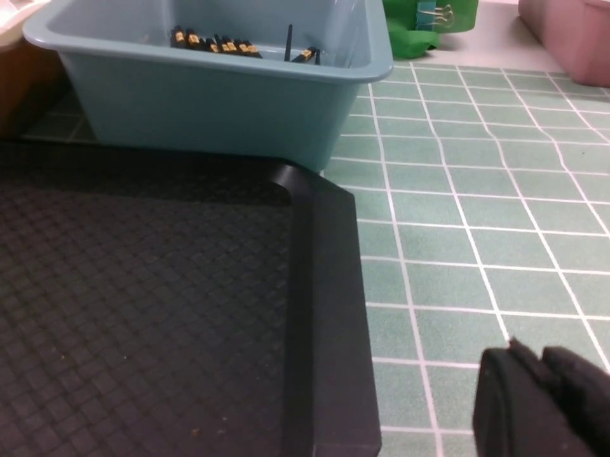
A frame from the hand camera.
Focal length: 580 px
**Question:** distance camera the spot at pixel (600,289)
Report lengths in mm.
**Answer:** Around 332 millimeters

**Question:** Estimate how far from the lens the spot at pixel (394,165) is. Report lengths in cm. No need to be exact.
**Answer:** Around 44 centimeters

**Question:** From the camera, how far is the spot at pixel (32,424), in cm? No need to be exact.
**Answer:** Around 24 centimeters

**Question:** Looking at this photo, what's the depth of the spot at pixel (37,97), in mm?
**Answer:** Around 440 millimeters

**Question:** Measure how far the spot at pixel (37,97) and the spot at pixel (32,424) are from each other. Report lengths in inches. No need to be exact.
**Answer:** Around 11 inches

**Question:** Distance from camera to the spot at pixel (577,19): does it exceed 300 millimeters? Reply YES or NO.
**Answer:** YES

